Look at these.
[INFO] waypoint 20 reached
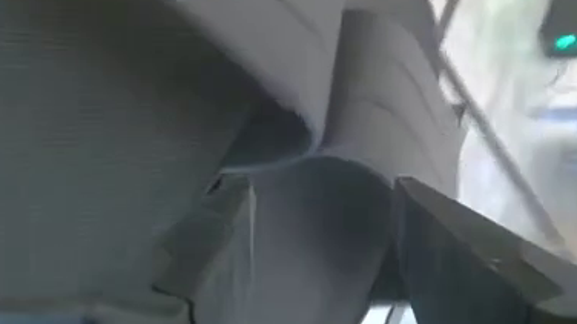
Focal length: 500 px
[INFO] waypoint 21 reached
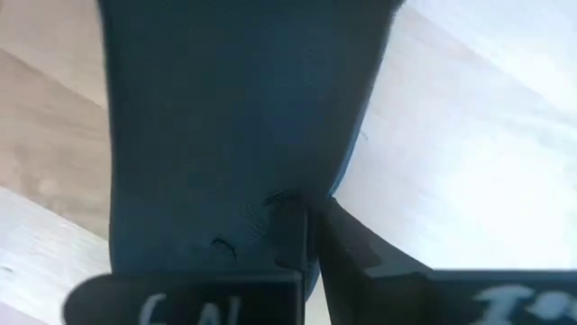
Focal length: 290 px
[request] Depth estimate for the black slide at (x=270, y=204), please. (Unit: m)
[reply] 0.12 m
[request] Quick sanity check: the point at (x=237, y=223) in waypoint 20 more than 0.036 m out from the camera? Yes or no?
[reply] Yes
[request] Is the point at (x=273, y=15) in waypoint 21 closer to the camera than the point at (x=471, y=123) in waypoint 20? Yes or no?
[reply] Yes
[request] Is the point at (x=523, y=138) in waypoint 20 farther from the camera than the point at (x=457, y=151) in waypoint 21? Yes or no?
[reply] Yes
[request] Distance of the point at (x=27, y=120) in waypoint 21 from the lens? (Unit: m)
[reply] 0.11 m
